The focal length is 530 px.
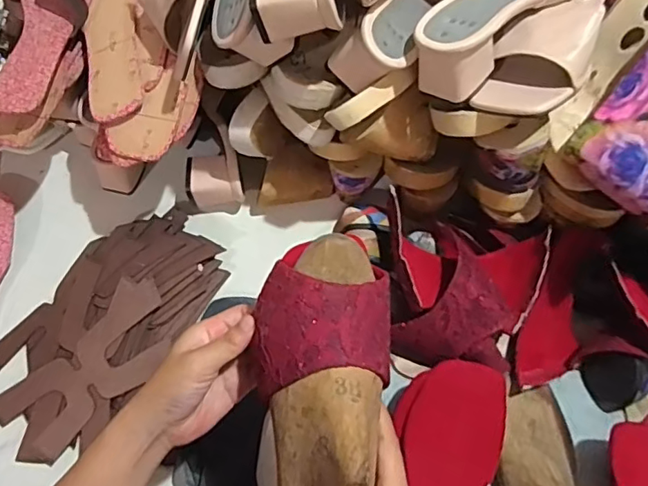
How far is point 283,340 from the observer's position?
357 millimetres

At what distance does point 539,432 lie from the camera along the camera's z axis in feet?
1.84

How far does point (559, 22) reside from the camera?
467mm

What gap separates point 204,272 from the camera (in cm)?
58.2

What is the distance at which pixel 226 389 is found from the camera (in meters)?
0.41

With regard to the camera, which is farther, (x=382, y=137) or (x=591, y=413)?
(x=591, y=413)

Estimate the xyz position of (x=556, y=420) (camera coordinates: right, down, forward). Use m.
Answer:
(0.214, 0.168, 0.579)

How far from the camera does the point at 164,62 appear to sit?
1.660 ft

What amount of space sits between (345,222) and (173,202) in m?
0.21

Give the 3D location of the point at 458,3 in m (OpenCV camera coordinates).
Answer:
(0.106, -0.200, 0.457)

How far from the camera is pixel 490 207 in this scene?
58.0 centimetres

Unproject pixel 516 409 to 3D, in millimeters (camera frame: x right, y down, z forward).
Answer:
(178, 159, 578)

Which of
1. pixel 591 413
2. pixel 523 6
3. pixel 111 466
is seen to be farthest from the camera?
pixel 591 413

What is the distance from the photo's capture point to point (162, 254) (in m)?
0.56

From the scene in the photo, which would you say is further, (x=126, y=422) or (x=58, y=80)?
(x=58, y=80)

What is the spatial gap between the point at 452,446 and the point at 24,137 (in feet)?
1.66

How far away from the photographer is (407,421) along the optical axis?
1.732 feet

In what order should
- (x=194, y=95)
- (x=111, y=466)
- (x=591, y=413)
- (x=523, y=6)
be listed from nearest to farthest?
(x=111, y=466) < (x=523, y=6) < (x=194, y=95) < (x=591, y=413)

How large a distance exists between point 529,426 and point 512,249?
170 millimetres

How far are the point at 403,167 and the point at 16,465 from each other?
492 millimetres

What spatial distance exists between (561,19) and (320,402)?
36.4 cm

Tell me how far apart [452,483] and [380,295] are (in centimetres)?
23.0

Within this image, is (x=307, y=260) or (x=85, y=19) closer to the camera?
(x=307, y=260)
